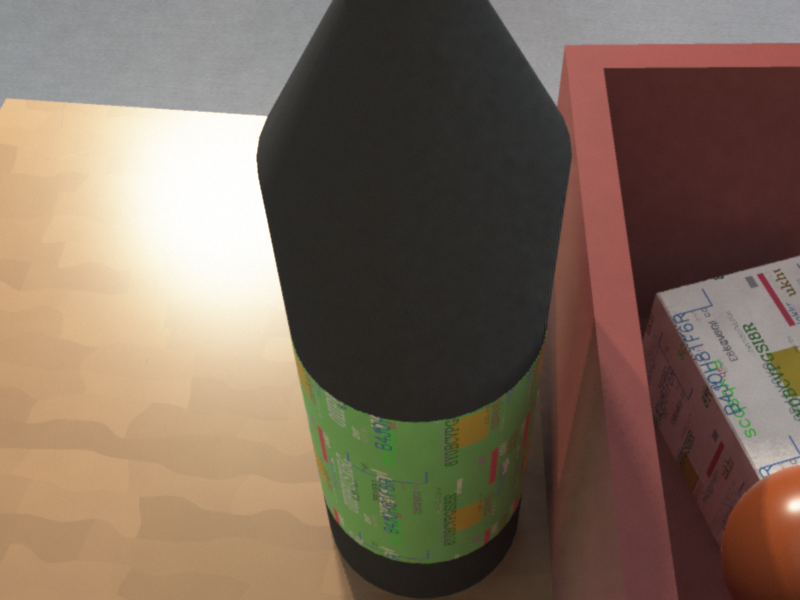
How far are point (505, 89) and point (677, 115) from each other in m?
0.186

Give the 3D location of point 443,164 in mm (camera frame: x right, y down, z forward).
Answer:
(11, -33, 248)

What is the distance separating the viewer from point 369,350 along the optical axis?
0.292 meters

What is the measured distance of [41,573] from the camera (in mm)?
458

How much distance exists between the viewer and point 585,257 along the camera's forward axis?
345mm

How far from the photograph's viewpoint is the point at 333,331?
0.294 meters

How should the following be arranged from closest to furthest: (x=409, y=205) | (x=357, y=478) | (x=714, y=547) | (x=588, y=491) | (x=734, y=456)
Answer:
(x=409, y=205) < (x=588, y=491) < (x=357, y=478) < (x=734, y=456) < (x=714, y=547)

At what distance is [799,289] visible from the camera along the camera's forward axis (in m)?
0.449

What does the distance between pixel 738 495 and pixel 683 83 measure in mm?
169

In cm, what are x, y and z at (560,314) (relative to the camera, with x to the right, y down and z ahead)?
(6.6, 0.6, 41.7)

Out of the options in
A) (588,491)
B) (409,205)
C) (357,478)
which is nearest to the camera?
(409,205)

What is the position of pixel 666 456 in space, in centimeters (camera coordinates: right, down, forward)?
(12.5, 7.4, 48.0)

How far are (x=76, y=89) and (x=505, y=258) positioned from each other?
1.864 metres

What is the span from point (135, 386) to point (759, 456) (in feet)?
0.979

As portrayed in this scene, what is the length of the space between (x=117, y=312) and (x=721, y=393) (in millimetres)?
310

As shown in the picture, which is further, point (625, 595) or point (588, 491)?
point (588, 491)

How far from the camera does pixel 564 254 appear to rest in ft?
1.324

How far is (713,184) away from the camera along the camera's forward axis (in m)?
0.445

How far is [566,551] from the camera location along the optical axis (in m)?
0.396

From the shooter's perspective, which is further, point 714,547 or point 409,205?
point 714,547

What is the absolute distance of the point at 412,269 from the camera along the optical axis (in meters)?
0.259

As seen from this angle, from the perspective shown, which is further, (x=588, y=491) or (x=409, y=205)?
(x=588, y=491)

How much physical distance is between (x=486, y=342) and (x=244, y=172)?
34.0cm
